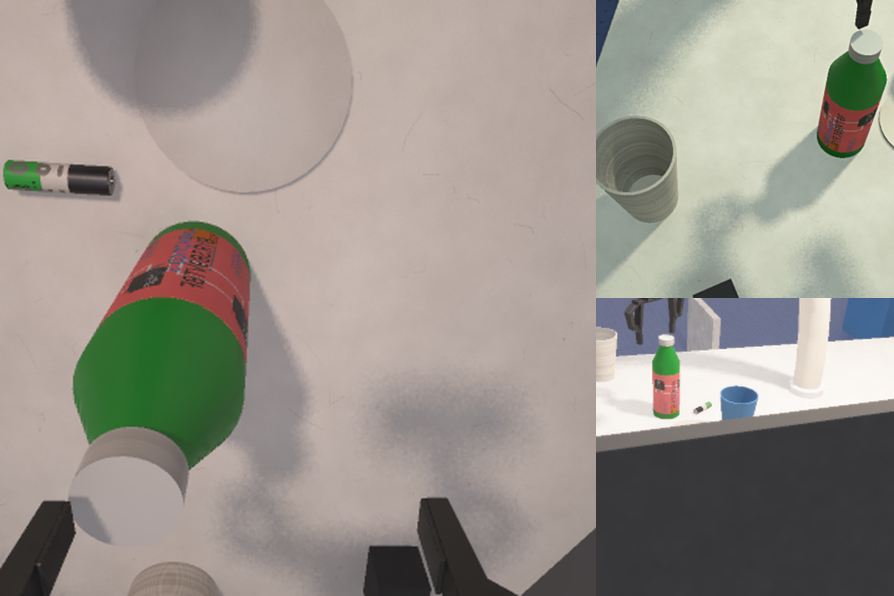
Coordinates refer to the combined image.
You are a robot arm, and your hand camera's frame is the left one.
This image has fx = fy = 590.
- So how far away from us is the coaster near (243, 87) in this picture? Answer in a sentence.
- The coaster near (243, 87) appears at a camera distance of 0.280 m.
- closer to camera: the block near (396, 572) or the battery near (60, 177)? Answer in a sentence.
- Looking at the block near (396, 572) and the battery near (60, 177), the camera sits closer to the battery.
- what depth is the bottle near (160, 384) at
Answer in a sentence.
- The camera is separated from the bottle near (160, 384) by 0.176 m.
- Do you think the spot at (334, 525) or the spot at (228, 278) is closer to the camera? Answer in a sentence.
- Between the spot at (334, 525) and the spot at (228, 278), the one that comes first in depth is the spot at (228, 278).
